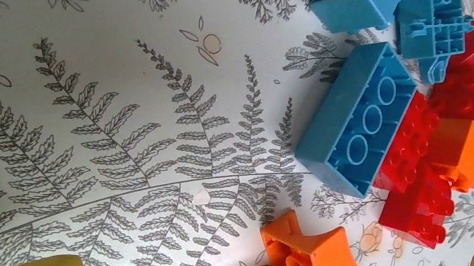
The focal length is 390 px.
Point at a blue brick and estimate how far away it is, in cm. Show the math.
Location: (349, 136)
Opposite edges: (324, 98), (395, 134)
Size in pixels = √((395 - 324)² + (134 - 98)²) = 80 px
True size ≈ 3.7 cm
Distance = focal length · true size / size in pixels = 390 · 3.7 / 80 = 18.0 cm
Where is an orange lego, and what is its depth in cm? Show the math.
Location: (460, 151)
Opposite edges: (449, 181), (470, 120)
Size in pixels = √((470 - 449)² + (181 - 120)²) = 65 px
True size ≈ 3.5 cm
Distance = focal length · true size / size in pixels = 390 · 3.5 / 65 = 21.0 cm
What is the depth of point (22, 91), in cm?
11.1
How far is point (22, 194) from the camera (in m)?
0.112
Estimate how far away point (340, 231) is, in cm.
15.1
